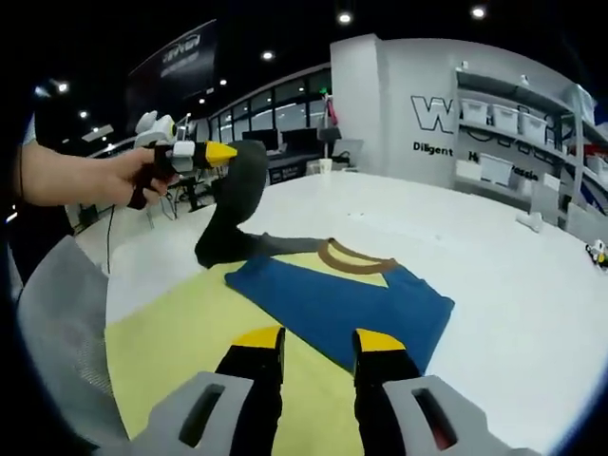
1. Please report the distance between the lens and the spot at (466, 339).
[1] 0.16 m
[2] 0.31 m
1
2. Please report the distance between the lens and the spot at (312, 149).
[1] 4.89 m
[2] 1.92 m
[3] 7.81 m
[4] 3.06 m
4
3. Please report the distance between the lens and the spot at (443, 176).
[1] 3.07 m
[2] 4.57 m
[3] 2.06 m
3
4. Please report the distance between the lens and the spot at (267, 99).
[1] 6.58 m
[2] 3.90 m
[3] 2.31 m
2
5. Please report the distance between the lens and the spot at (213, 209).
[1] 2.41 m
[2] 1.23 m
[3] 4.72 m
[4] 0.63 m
4
